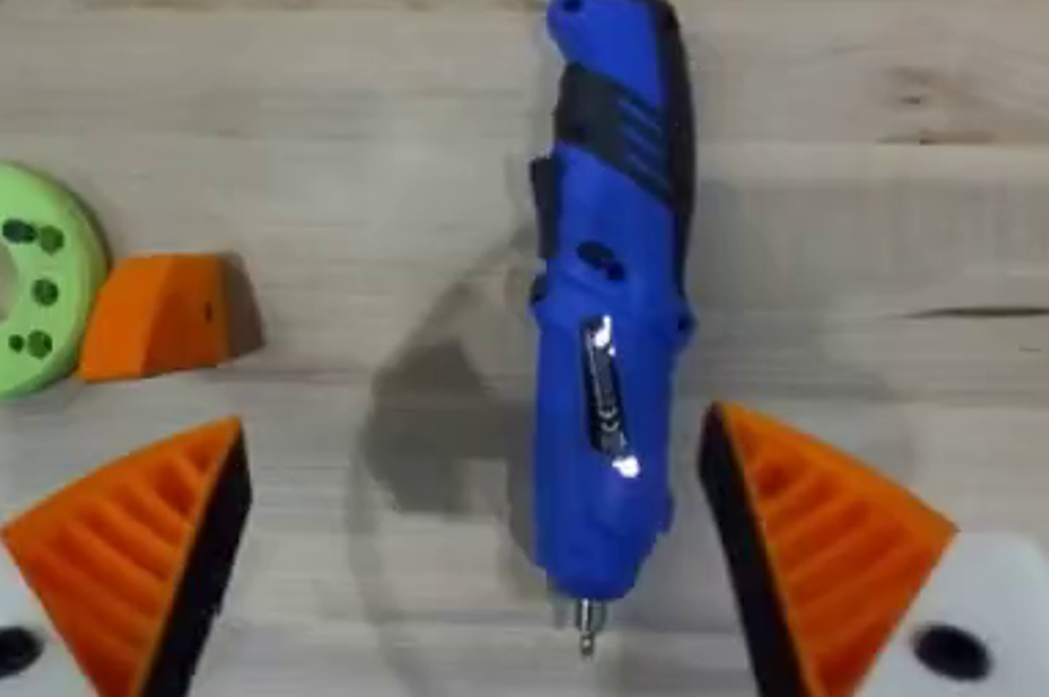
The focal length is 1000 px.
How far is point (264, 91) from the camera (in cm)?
37.0
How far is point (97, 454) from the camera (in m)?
0.387
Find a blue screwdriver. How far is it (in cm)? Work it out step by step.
Position in the image: (611, 179)
Edges: (536, 322), (693, 322)
Span in pixels = 693 - 536 = 157 px
Physical span ≈ 5.2 cm
Depth = focal length × physical span / span in pixels = 1000 × 5.2 / 157 = 33.1 cm
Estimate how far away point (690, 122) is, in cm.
33.3
